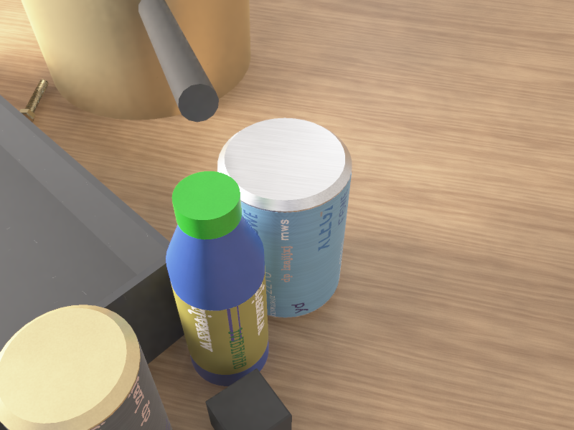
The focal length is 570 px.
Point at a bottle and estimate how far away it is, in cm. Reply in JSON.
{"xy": [218, 279], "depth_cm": 26.6}
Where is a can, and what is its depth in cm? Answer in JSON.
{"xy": [293, 207], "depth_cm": 29.2}
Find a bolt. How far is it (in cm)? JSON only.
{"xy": [34, 100], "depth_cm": 51.2}
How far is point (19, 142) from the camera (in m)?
0.426
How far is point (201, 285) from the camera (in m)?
0.267
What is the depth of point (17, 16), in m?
0.626
